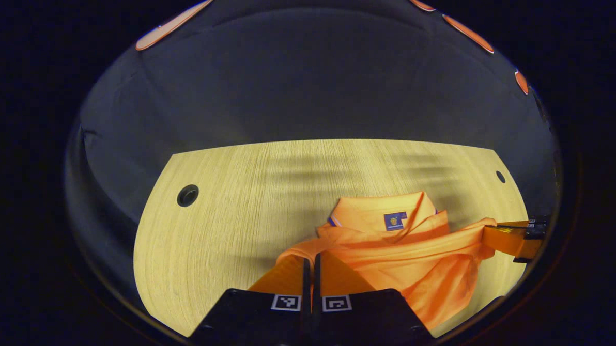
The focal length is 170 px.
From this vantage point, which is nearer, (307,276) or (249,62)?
(307,276)

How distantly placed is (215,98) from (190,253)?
0.976 ft

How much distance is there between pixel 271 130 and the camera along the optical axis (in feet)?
1.033

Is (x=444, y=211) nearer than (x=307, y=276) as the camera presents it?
No

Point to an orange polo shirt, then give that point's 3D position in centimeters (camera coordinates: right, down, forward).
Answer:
(394,250), at (10.6, 10.7, 16.3)

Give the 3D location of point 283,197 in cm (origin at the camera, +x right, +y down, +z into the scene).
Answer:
(-3.8, 4.3, 25.1)

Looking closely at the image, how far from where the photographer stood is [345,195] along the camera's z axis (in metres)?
0.246

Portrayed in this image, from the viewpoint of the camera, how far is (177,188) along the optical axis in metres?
0.277

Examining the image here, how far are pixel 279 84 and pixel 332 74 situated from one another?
8.5cm

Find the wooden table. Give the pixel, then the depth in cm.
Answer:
(249, 198), 25.4 cm

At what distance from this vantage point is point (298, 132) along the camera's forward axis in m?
0.323

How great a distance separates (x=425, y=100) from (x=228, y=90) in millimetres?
357

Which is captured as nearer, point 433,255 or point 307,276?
point 307,276

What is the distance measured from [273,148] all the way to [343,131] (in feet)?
0.492

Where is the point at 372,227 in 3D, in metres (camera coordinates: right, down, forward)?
(0.088, 0.084, 0.201)

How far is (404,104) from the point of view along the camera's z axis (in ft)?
0.816

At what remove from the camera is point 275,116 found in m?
0.284

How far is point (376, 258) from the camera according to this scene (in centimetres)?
16.0

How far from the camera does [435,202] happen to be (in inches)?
8.61
